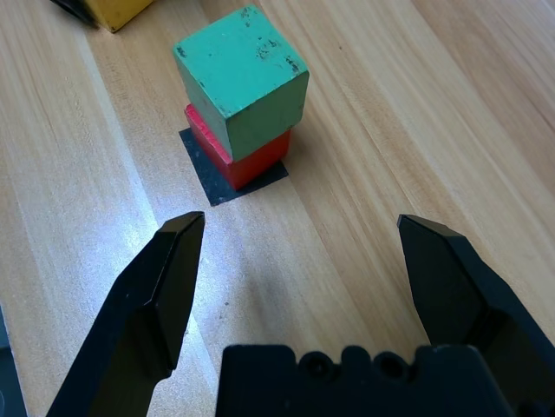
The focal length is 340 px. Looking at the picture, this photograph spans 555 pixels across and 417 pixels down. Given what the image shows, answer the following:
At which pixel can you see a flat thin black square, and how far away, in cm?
[214,185], 20.4 cm

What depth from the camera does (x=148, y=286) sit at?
0.274 feet

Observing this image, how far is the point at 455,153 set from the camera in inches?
8.36

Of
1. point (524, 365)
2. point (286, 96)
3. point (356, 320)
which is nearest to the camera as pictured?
point (524, 365)

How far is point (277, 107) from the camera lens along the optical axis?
145mm

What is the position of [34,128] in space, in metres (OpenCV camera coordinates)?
(-0.150, -0.050, 0.212)

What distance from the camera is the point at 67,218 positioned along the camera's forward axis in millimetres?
196

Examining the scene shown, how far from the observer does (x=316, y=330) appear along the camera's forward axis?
0.181 metres

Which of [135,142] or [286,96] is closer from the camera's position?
[286,96]

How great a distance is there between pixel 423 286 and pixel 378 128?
132mm

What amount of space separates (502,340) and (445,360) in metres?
0.031

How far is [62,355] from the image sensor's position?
0.570ft

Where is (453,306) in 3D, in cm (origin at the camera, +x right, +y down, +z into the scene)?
(4.9, 2.7, 9.3)

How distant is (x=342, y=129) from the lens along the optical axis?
21.7cm

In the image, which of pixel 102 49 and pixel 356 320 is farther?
pixel 102 49

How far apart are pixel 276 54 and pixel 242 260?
0.353 feet

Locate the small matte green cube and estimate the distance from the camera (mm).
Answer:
[241,78], 134 mm

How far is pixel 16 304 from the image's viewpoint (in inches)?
7.13

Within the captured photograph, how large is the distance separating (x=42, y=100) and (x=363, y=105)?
0.208m

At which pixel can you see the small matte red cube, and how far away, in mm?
[252, 157], 177 mm
